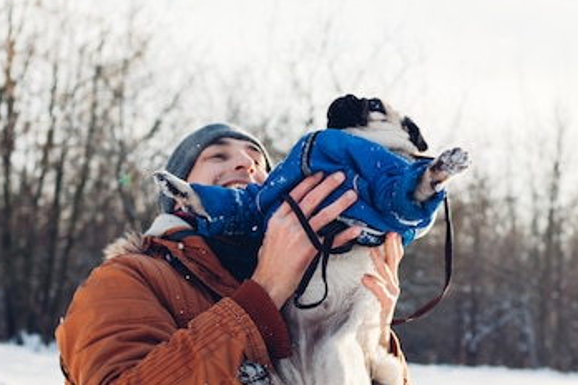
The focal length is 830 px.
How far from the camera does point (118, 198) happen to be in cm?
2234

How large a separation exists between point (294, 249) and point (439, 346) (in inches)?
1308

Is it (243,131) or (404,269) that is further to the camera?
(404,269)

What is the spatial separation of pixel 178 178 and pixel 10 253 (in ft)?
62.3

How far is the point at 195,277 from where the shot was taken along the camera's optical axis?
1948mm

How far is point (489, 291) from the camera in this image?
33025 mm

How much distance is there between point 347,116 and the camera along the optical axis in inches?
90.2

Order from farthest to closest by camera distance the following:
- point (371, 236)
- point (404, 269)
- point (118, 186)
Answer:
1. point (404, 269)
2. point (118, 186)
3. point (371, 236)

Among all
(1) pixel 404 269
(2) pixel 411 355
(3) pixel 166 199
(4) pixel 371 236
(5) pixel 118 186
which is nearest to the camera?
(4) pixel 371 236

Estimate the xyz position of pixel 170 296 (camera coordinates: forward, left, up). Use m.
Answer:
(1.87, 0.27, -0.24)

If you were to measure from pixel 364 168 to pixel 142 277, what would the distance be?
602mm

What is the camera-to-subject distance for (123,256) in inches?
75.5

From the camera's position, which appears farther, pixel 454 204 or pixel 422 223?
pixel 454 204

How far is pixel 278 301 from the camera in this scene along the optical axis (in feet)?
5.80

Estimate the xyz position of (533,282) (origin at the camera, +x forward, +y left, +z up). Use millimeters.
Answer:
(32077, -9425, -3496)

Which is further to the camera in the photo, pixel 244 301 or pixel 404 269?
pixel 404 269

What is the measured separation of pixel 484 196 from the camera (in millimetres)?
31139

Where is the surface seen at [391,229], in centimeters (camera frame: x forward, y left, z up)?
(202, -25, -9)

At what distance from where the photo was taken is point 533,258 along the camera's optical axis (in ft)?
108

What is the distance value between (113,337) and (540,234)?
32.8 m

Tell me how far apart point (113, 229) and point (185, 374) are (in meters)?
22.6

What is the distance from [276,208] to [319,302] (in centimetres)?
32

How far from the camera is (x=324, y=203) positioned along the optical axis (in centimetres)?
196
